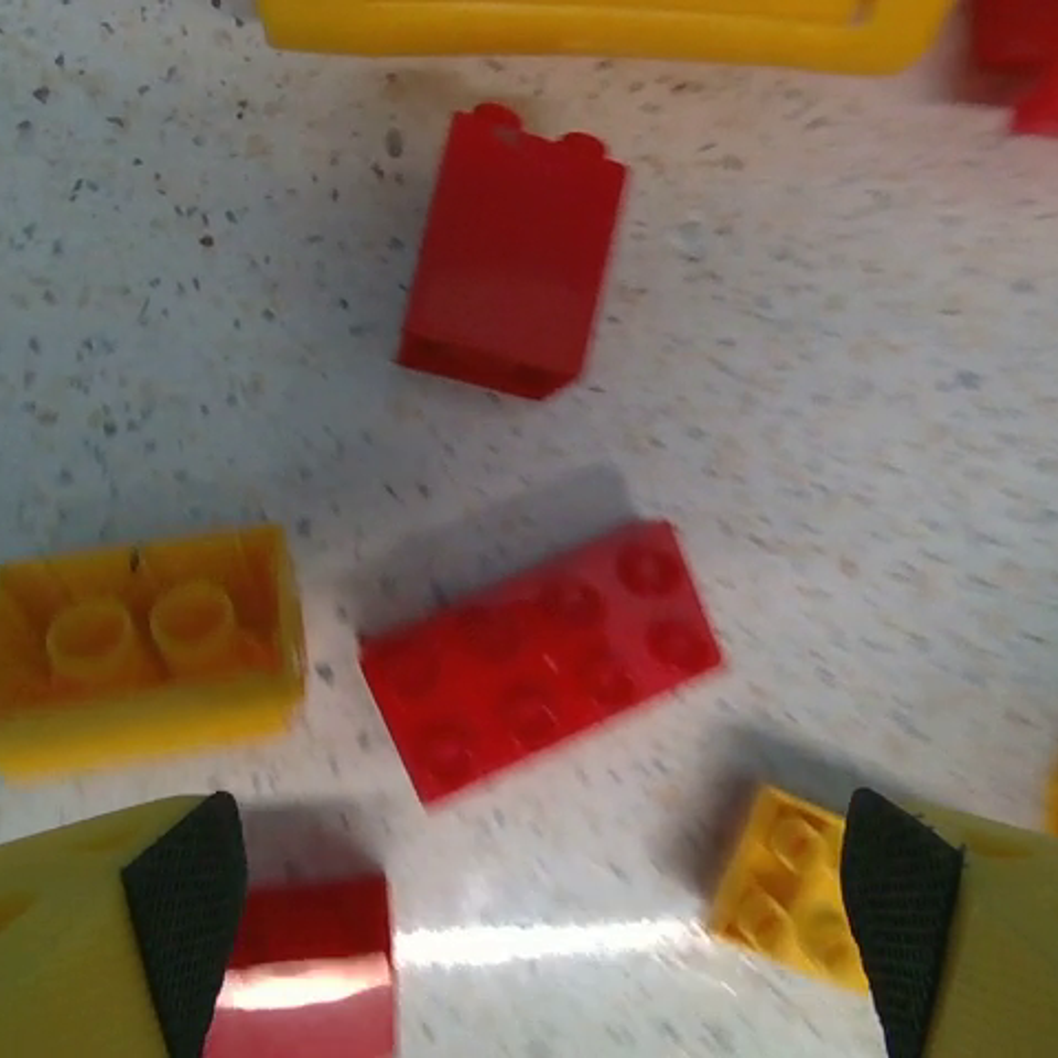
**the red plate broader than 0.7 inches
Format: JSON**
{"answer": true}

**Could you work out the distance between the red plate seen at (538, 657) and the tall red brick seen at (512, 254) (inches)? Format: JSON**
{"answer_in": 2.8}

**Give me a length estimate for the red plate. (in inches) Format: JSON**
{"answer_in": 2.5}

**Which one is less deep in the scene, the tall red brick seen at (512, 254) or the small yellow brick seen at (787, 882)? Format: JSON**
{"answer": "tall red brick"}

